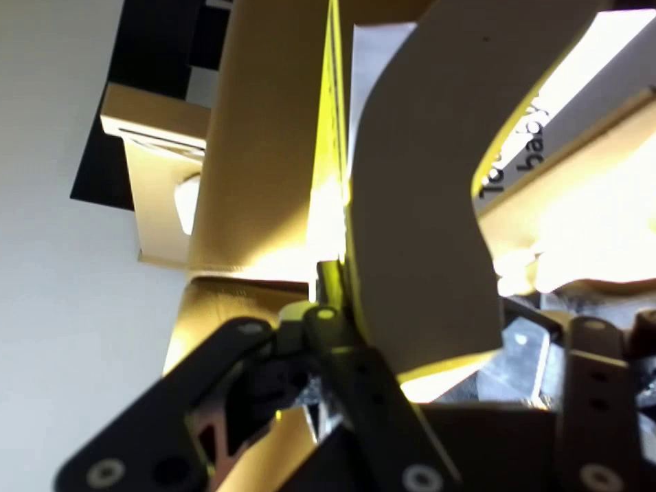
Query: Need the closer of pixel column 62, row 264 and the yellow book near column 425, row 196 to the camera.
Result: yellow book near column 425, row 196
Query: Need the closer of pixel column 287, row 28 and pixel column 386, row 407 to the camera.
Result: pixel column 386, row 407
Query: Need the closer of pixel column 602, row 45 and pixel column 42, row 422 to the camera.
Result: pixel column 602, row 45
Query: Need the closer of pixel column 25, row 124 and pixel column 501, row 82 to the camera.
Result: pixel column 501, row 82
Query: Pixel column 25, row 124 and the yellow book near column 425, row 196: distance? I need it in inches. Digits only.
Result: 95.7
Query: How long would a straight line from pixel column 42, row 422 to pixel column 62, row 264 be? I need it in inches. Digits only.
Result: 24.3
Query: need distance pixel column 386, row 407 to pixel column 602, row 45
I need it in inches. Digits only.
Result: 19.9
